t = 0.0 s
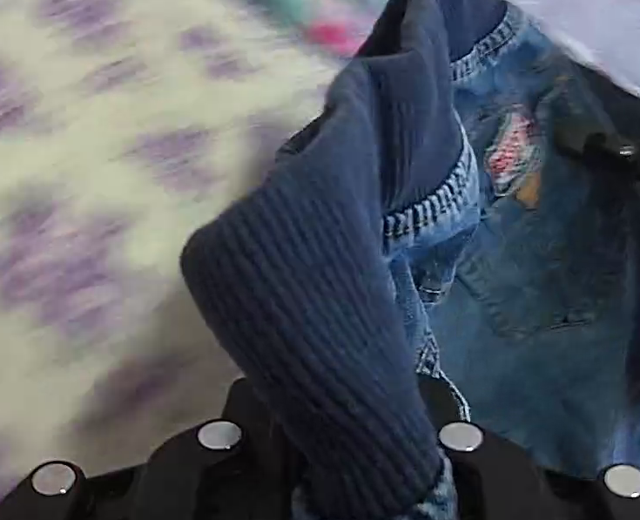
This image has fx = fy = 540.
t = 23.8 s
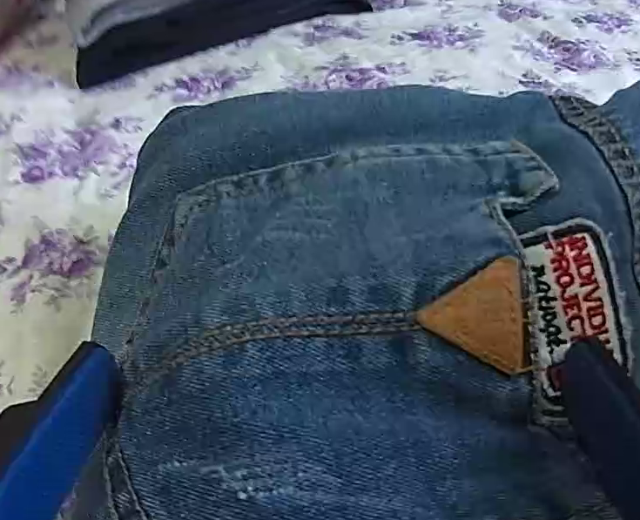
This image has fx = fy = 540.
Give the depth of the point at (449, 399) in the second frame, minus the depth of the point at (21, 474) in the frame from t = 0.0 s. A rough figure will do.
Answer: -5 cm.
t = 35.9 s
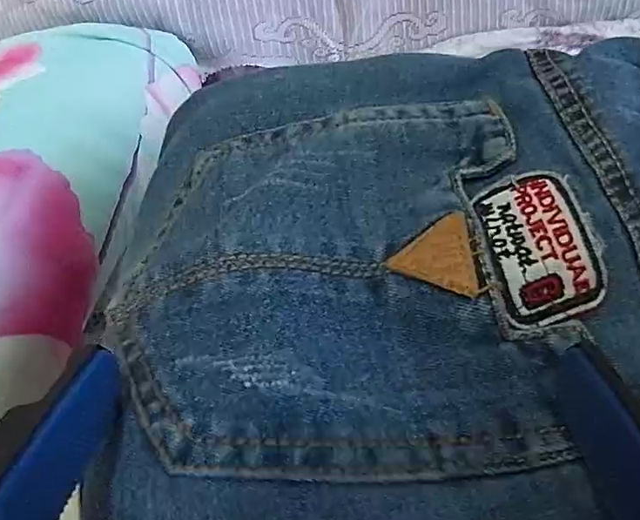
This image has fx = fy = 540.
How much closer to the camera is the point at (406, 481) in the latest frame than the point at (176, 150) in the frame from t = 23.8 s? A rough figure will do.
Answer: 5 cm.
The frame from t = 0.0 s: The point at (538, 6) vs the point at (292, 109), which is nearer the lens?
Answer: The point at (292, 109).
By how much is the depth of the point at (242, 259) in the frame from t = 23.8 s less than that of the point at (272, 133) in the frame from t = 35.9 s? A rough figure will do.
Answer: 4 cm.
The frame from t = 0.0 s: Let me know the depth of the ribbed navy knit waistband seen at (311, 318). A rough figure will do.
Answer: 7 cm.
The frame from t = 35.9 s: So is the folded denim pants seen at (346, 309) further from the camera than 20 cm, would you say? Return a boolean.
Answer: False
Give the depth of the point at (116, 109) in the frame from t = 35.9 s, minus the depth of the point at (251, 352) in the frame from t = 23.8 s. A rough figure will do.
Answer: 25 cm.
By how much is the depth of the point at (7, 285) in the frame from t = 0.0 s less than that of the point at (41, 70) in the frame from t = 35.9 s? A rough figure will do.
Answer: 18 cm.
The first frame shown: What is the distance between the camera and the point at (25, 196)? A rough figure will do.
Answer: 19 cm.
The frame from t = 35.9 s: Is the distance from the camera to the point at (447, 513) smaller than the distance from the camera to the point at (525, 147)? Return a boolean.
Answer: True
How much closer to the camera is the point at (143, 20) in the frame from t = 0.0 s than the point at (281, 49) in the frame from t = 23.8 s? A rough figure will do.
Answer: 6 cm.
